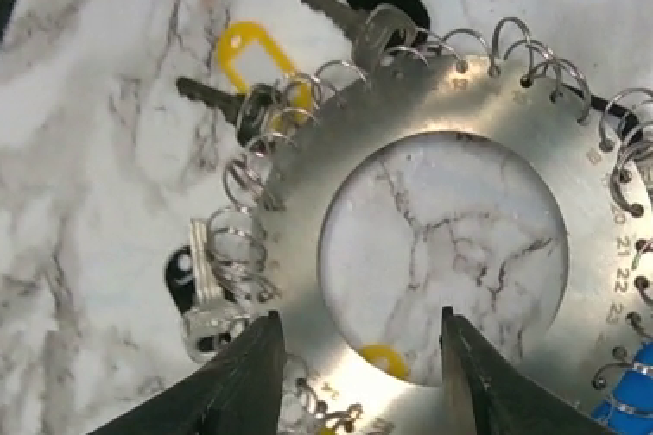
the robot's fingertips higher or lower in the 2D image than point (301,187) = lower
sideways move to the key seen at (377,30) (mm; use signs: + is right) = 3
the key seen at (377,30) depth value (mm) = 245
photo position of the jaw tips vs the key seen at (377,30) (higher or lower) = lower
